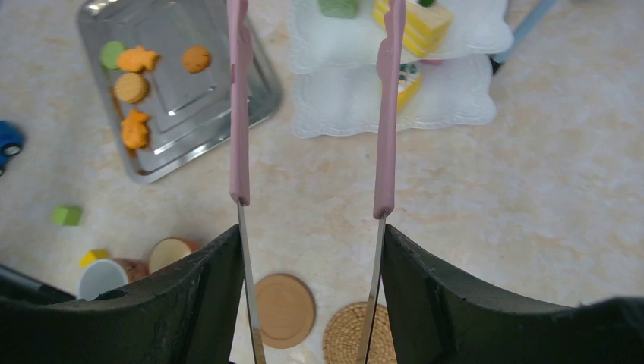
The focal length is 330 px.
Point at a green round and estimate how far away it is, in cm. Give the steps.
Position in the image: (112, 48)
Endpoints: (106, 66), (116, 41)
Size in pixels = sqrt((116 - 106)^2 + (66 - 41)^2) = 27 px
Physical size: about 4.4 cm
Distance from the camera = focal length * physical size / size in pixels = 330 * 4.4 / 27 = 53.8 cm
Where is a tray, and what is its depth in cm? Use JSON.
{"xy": [166, 26], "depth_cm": 51.8}
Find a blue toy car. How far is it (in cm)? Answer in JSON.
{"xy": [12, 140], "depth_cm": 52.0}
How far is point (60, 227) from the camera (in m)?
0.504
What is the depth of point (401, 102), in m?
0.396
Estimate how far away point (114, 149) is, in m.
0.505
